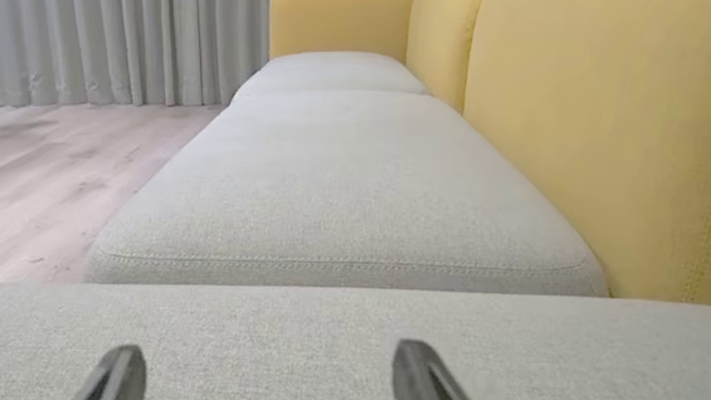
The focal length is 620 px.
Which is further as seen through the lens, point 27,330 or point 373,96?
point 373,96

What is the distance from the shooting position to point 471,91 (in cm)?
156.5

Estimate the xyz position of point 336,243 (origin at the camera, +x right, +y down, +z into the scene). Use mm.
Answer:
(-20, 44, 639)

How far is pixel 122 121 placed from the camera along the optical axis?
3167 mm

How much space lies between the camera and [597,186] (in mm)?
773

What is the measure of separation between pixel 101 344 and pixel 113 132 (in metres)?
2.791

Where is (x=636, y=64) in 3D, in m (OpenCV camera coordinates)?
(0.289, -0.136, 0.728)

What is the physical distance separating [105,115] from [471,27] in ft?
7.726

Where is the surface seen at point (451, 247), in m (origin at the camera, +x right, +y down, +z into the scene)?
(0.094, 0.049, 0.644)

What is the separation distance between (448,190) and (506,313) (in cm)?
35.8

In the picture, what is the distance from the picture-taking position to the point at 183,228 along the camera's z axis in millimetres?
655

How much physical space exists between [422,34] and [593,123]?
5.370ft

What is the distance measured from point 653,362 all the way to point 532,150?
688 millimetres

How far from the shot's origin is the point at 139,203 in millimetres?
727

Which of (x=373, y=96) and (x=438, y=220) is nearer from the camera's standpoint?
(x=438, y=220)

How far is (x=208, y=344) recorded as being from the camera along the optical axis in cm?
35.0

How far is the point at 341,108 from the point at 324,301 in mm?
881

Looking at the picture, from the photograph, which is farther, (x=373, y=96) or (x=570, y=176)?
(x=373, y=96)

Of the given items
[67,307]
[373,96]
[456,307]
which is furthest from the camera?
[373,96]

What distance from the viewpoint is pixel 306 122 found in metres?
1.123

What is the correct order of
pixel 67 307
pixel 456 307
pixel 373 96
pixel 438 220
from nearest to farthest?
pixel 67 307 < pixel 456 307 < pixel 438 220 < pixel 373 96

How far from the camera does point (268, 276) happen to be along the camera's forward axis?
24.32 inches

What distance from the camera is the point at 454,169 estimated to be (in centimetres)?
87.6
